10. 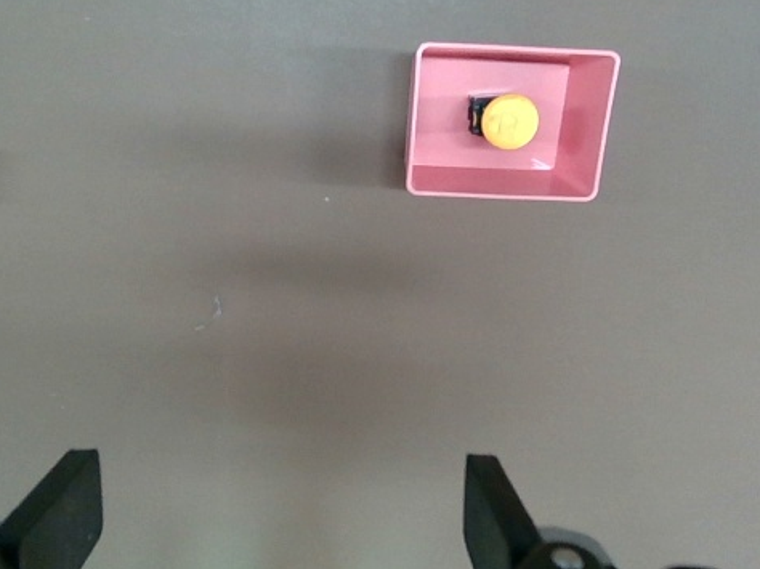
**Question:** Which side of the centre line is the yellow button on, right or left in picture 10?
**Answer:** right

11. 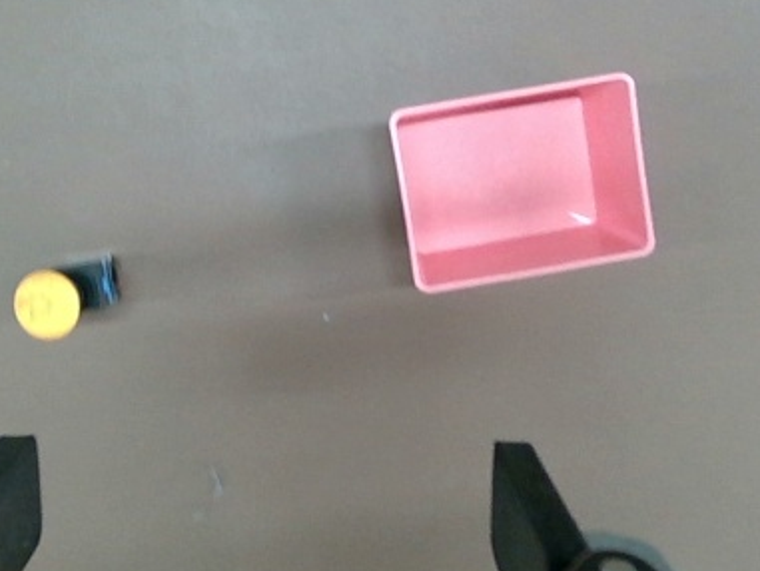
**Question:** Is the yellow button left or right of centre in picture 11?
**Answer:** left

